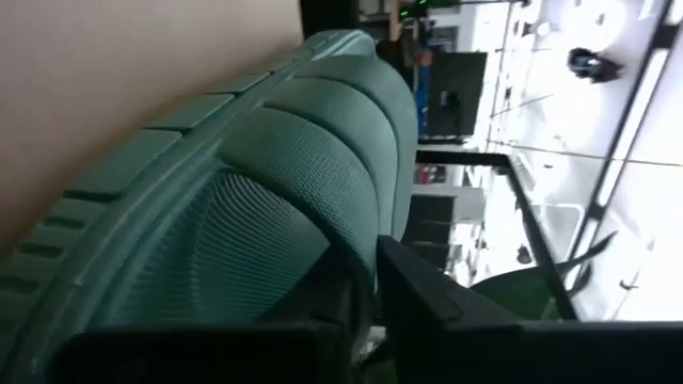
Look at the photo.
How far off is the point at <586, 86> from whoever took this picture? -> 355.6 centimeters.
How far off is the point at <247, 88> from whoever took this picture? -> 12.3 centimeters.
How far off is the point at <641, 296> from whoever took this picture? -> 307.3 centimeters.
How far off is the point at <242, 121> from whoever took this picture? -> 10.5 centimeters.
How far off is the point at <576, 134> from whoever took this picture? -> 372.7 centimeters.
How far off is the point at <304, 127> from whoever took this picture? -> 10.2 centimeters.
